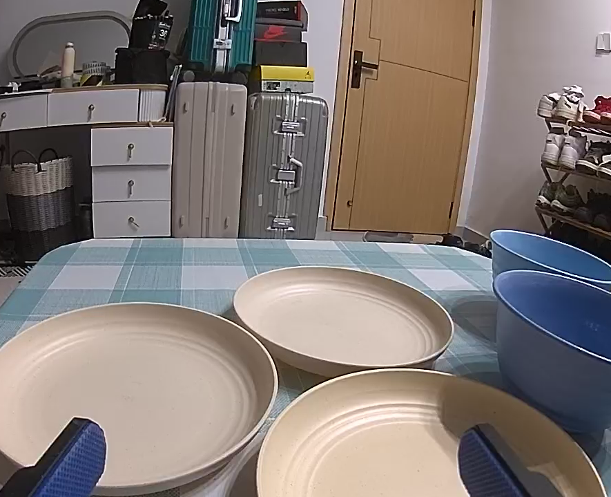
Input: What's the range from the camera to the spot at (369, 104), in m? Just the number.
Output: 3.0
Input: What's the range from the camera to the spot at (36, 221), in m? Just the number.
Output: 2.0
Input: What's the range from the camera to the spot at (438, 172), in m? Just the number.
Output: 3.4
Input: What's the range from the camera to the spot at (351, 151), in m? Just the number.
Output: 3.1
